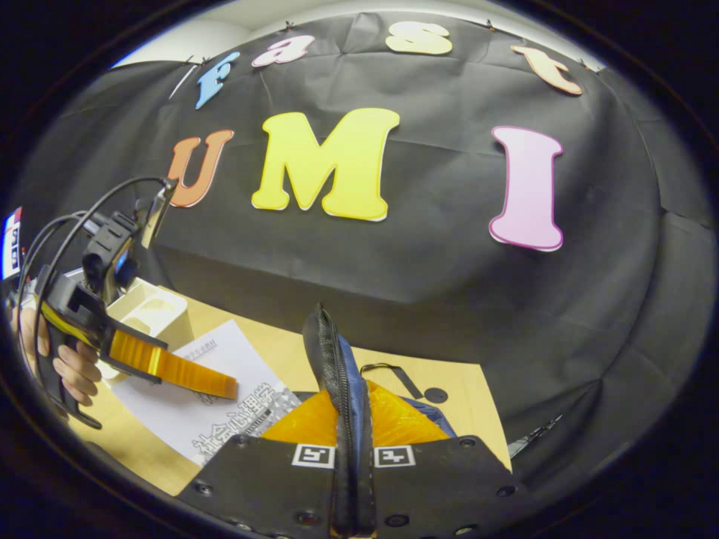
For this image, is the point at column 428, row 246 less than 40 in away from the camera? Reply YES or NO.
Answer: YES
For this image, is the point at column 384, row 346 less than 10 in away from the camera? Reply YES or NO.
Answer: NO
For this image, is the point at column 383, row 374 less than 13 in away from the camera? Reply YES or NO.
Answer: NO
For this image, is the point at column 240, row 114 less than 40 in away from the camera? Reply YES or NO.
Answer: YES
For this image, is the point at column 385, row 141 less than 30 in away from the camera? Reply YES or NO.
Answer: YES
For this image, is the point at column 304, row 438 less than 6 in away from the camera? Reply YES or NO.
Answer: YES
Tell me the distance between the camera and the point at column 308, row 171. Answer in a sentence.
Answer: From the viewpoint of this photo, the point at column 308, row 171 is 19.9 in away.
